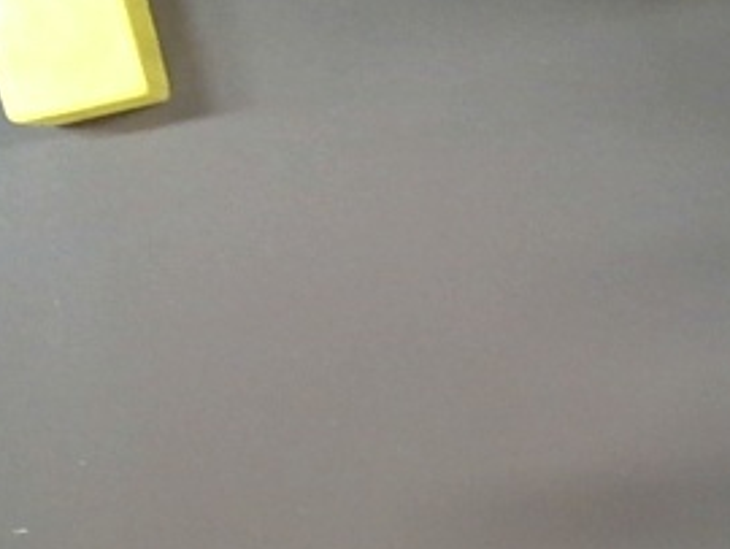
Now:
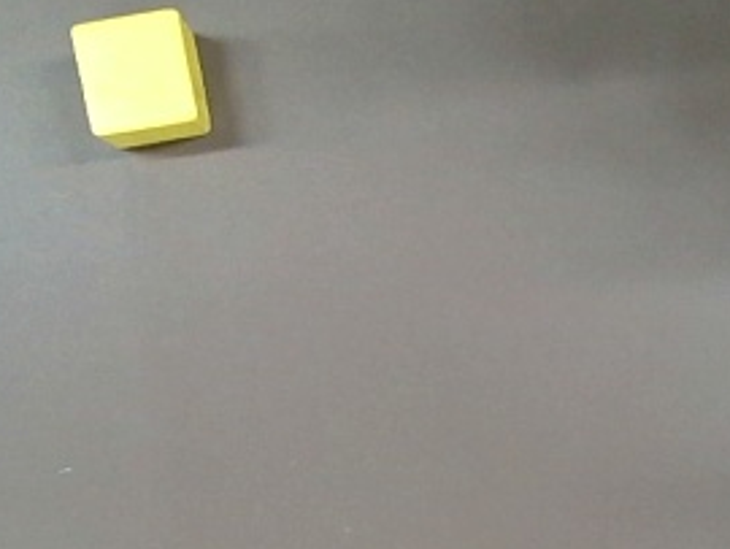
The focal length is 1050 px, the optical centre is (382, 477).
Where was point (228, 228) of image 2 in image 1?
[201, 222]
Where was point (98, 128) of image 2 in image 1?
[14, 112]
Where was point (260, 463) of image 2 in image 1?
[261, 512]
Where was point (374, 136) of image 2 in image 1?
[385, 93]
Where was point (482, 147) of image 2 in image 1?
[528, 101]
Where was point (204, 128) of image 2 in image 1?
[158, 95]
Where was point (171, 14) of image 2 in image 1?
out of view
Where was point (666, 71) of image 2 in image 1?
out of view
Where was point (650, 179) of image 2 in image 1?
out of view
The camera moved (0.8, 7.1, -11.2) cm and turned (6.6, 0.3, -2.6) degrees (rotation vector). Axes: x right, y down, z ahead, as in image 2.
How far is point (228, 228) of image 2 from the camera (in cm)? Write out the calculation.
Match in image 1: (201, 222)
Lens distortion: small
Without the rotation = (201, 222) rotated by (-6.6, -0.3, 2.6) degrees = (208, 339)
Shift in y = 339 - 228 = 111 px
Pixels from centre = 339 - 477 = -138 px
Depth = (focal length * move down - pixels from centre * move ahead) / shift = (1050 * 7.1 - (-138) * (-11.2)) / 111 = (7455 - 1545.6) / 111 = 5909.4 / 111 = 53.2 cm
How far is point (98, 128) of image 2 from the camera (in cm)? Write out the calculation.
Match in image 1: (14, 112)
Lens distortion: small
Without the rotation = (14, 112) rotated by (-6.6, -0.3, 2.6) degrees = (34, 227)
Shift in y = 227 - 128 = 99 px
Pixels from centre = 227 - 477 = -250 px
Depth = (focal length * move down - pixels from centre * move ahead) / shift = (1050 * 7.1 - (-250) * (-11.2)) / 99 = (7455 - 2800) / 99 = 4655 / 99 = 47.0 cm
